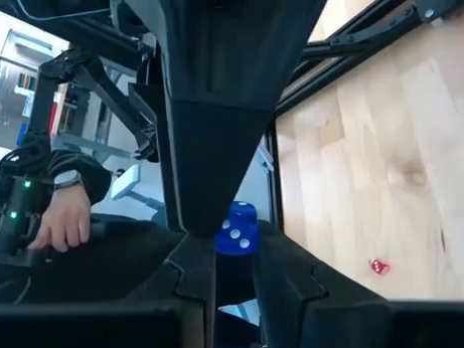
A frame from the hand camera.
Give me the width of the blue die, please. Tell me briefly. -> The blue die has a width of 1 cm.
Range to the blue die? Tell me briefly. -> The distance between the lens and the blue die is 10 cm.
